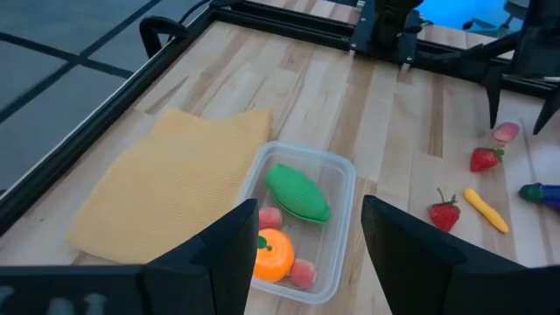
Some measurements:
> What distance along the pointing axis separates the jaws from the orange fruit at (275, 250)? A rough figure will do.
14 cm
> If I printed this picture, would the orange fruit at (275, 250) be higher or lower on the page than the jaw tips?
lower
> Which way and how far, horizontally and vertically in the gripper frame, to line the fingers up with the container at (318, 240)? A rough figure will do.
right by 3 cm, down by 15 cm
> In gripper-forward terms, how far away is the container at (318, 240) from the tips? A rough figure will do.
19 cm
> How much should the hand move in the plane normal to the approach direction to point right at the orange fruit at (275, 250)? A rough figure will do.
left by 2 cm, down by 13 cm
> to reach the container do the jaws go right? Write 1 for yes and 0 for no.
1
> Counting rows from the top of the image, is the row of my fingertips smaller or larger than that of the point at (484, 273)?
smaller
